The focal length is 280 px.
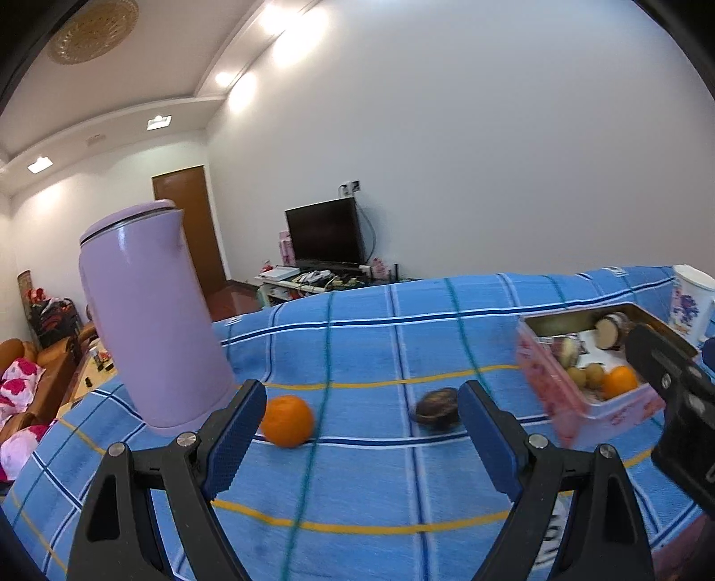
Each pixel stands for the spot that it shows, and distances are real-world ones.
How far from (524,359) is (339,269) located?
5.684ft

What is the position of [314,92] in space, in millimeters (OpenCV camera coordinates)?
(-348, -1648, 1598)

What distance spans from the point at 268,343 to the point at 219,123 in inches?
159.91

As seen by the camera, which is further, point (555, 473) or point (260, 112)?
point (260, 112)

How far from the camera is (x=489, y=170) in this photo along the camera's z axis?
109.7cm

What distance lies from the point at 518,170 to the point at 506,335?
3.659 feet

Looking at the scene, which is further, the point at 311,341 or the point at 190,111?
the point at 190,111

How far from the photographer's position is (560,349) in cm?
21.6

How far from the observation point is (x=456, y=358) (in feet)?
0.927

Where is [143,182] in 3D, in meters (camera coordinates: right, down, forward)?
(-3.217, -1.869, 2.801)

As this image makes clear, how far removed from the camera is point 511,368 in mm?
255

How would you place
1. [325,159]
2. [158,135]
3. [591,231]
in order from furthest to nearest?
1. [158,135]
2. [325,159]
3. [591,231]

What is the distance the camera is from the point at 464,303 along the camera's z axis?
32.1 centimetres

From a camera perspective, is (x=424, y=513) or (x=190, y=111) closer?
(x=424, y=513)

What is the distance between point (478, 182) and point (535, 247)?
1.381ft

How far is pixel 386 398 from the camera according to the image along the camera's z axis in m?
0.252

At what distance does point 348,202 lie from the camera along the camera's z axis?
5.407 ft

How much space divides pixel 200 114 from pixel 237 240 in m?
2.089

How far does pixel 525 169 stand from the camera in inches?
38.08

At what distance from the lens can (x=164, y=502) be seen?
13.7 cm

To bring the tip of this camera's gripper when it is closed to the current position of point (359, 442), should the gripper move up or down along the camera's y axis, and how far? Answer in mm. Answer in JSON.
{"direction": "down", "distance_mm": 74}

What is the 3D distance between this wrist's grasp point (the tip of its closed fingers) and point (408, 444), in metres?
0.106

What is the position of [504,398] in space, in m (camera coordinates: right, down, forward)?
(0.131, 0.082, 0.216)

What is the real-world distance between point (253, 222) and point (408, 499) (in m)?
3.268

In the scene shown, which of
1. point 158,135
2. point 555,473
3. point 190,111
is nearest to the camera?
point 555,473

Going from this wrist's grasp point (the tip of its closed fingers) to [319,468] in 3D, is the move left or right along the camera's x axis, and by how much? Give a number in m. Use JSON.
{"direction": "left", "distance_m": 0.030}

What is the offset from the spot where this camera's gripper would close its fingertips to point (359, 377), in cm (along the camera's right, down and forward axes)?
(0.0, 3.9, 15.5)
